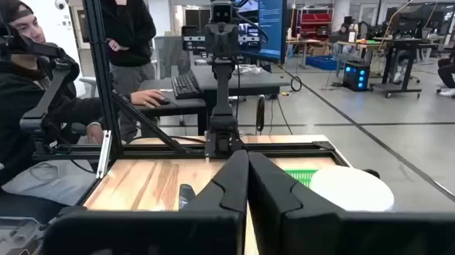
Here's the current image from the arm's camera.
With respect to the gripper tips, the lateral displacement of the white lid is 164mm right.
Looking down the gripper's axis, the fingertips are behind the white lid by 202mm.
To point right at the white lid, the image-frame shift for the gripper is down.
